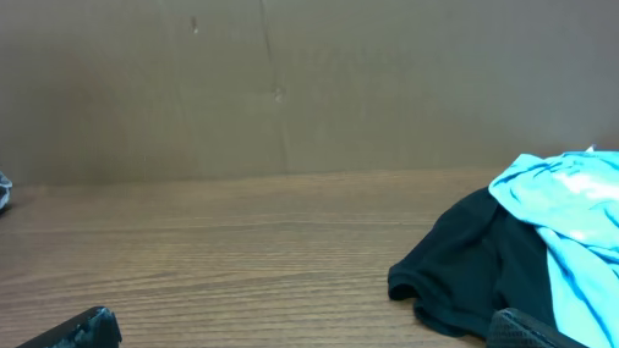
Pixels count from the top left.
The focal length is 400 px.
how far pixel <1, 231> from the black garment near <471, 265>
Measure in metres. Leave out the unit.

0.628

In terms of distance from the camera, by what margin does the brown wall near <281, 64> exceed the black garment near <471, 265>, in metres? Leave out the unit.

0.204

Can you see whether the T-shirt near <612, 228> or pixel <441, 188> is farther from the camera?

pixel <441, 188>

For this image, determine the depth of pixel <278, 226>. Measure in metres. Leave out the unit.

0.500

how far away is the T-shirt near <612, 228> from the brown wall near <281, 64>
Measure in metres. Leave out the unit.

0.434

which of pixel <453, 313> and pixel <366, 84> does the camera see from farther away

pixel <366, 84>

